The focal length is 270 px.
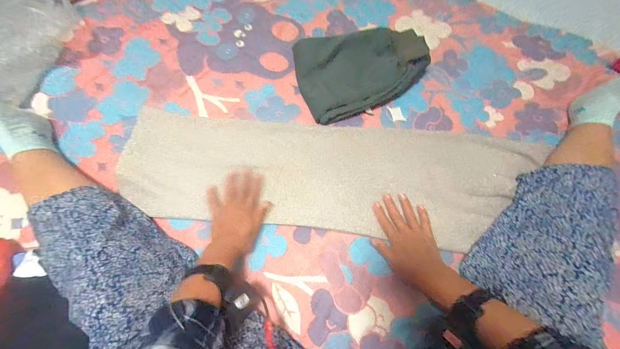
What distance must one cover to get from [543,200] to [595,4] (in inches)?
23.37

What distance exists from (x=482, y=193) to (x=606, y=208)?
181 mm

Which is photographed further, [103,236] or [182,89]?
[182,89]

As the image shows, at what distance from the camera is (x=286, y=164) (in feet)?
1.880

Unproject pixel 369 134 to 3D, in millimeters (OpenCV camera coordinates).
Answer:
(134, -90, 606)

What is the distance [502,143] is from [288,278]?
544mm

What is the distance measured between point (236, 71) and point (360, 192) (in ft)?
1.356

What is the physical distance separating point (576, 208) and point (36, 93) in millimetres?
1089

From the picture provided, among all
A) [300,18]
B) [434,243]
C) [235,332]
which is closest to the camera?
[235,332]

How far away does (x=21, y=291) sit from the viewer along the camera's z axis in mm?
405

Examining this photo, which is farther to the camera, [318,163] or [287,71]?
[287,71]

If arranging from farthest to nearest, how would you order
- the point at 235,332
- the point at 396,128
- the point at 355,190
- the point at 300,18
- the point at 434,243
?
the point at 300,18 → the point at 396,128 → the point at 355,190 → the point at 434,243 → the point at 235,332

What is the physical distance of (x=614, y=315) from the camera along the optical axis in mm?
486

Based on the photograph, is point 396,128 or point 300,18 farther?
point 300,18

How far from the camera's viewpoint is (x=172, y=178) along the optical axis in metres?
0.541

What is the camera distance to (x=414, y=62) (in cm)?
61.8

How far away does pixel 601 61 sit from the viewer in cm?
68.8

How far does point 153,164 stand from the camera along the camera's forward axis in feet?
1.787

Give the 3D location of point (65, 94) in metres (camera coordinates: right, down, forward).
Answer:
(-0.540, -0.177, 0.593)

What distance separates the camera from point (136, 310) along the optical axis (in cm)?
36.6

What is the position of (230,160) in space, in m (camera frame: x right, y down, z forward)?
(-0.168, -0.028, 0.566)

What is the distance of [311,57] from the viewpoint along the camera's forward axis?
61.2 centimetres

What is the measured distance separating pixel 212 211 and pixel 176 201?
75 millimetres
